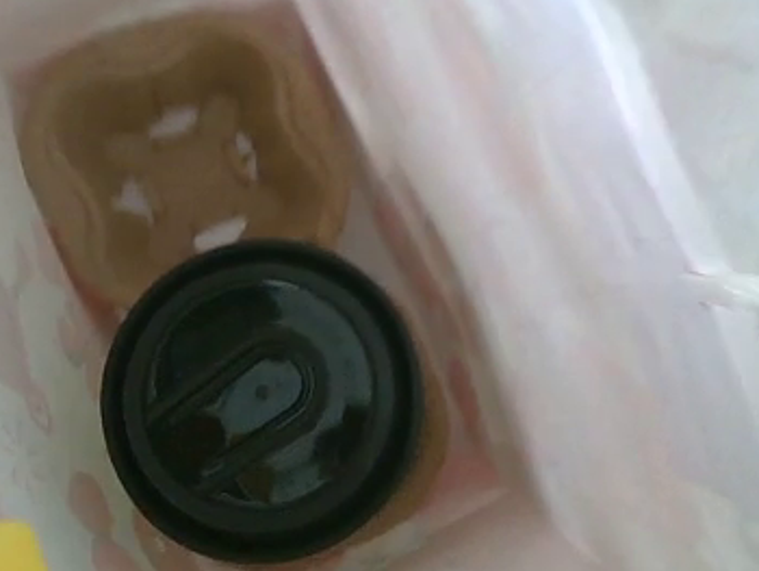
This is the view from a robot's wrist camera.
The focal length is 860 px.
Along the camera's depth axis, the brown cup carrier at pixel (185,150) relative to the takeout coffee at pixel (263,402) is farther.
Compared with the takeout coffee at pixel (263,402), the jaws are further to the right in the image.
The gripper is, relative to the brown cup carrier at pixel (185,150) in this image, on the right.
Considering only the image's vertical axis, the way the takeout coffee at pixel (263,402) lies from the brown cup carrier at pixel (185,150) is down.
